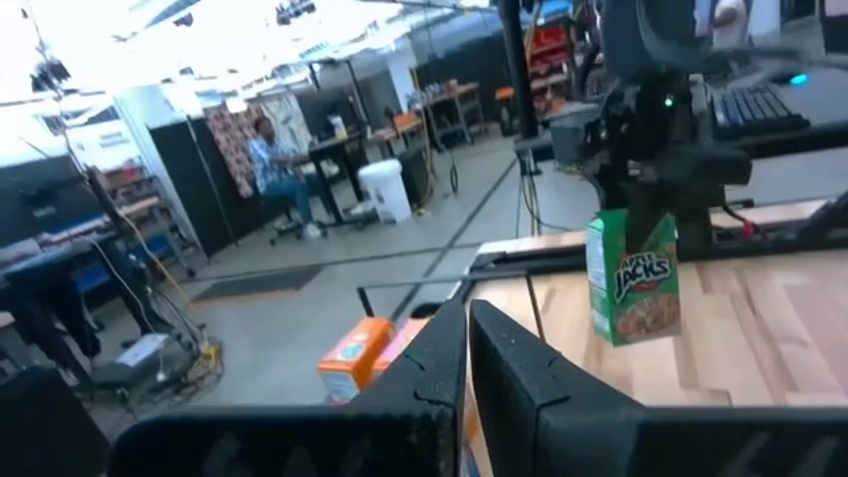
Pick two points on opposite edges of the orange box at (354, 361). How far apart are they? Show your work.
Physical span ≈ 8.3 cm
Endpoints: (327, 389), (392, 324)
Apparent span = sqrt((392 - 327)^2 + (389 - 324)^2) = 92 px
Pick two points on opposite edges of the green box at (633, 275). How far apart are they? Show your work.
Physical span ≈ 8.7 cm
Endpoints: (589, 279), (676, 273)
Apparent span = sqrt((676 - 589)^2 + (279 - 273)^2) = 87 px
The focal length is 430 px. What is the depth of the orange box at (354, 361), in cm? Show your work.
Distance = focal length * physical span / apparent span = 430 * 8.3 / 92 = 38.8 cm
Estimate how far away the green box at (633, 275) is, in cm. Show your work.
Distance = focal length * physical span / apparent span = 430 * 8.7 / 87 = 43.0 cm
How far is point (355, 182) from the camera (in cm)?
492.8
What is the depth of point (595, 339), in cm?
56.3
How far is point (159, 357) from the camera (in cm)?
278.9
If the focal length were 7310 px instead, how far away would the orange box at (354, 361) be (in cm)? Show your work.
Distance = focal length * physical span / apparent span = 7310 * 8.3 / 92 = 659.5 cm
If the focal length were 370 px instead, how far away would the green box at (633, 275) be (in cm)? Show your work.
Distance = focal length * physical span / apparent span = 370 * 8.7 / 87 = 37.0 cm
